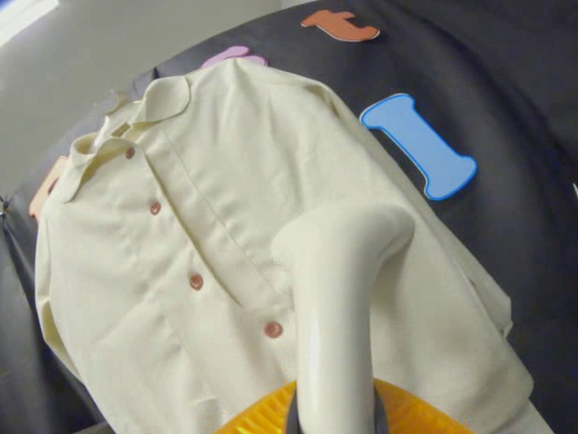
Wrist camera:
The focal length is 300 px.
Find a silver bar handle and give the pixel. I can't answer that: there isn't a silver bar handle in the photo.
